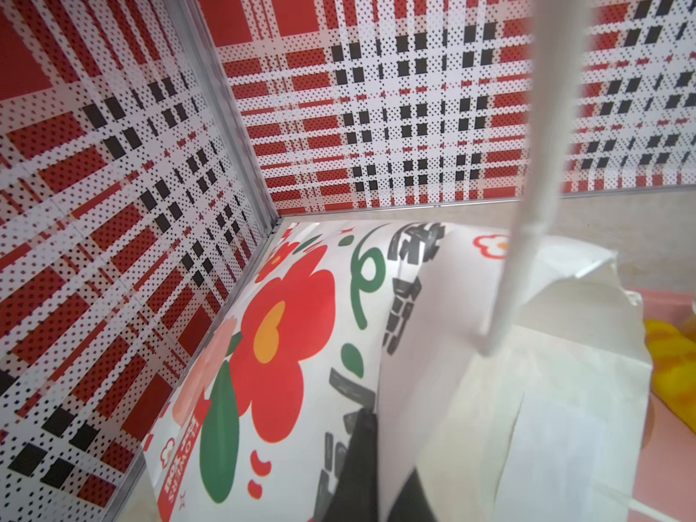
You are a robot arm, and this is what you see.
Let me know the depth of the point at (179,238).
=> approximately 47.6 centimetres
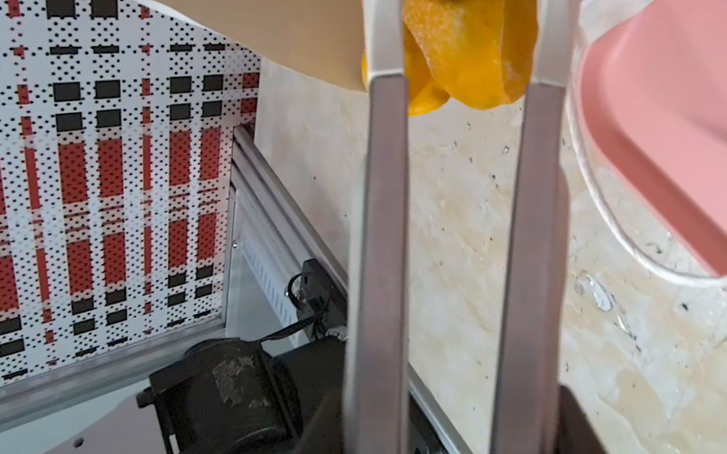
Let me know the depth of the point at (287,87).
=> approximately 50.9 centimetres
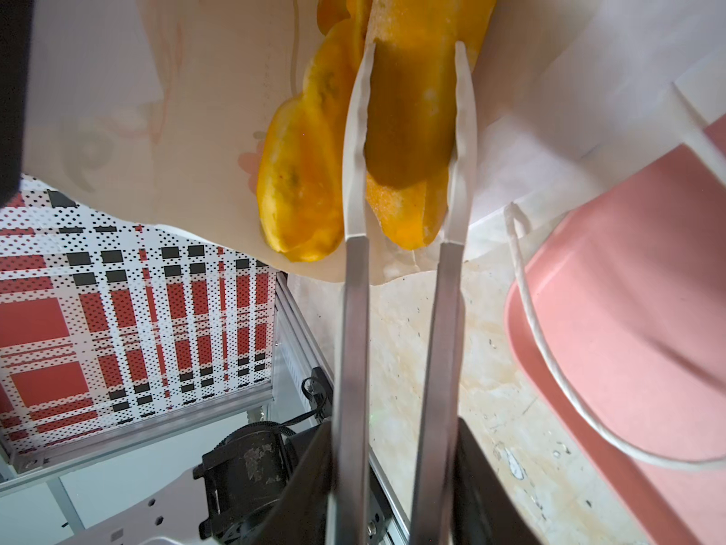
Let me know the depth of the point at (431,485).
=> approximately 6.6 centimetres
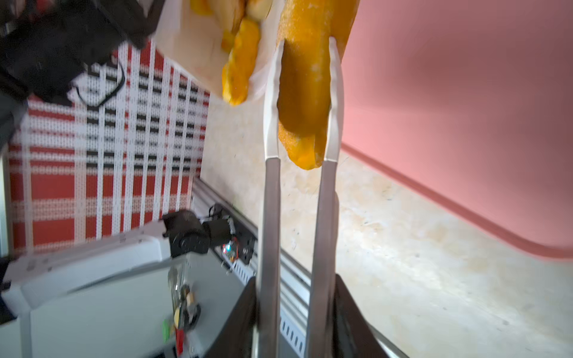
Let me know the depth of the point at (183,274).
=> approximately 76.8 centimetres
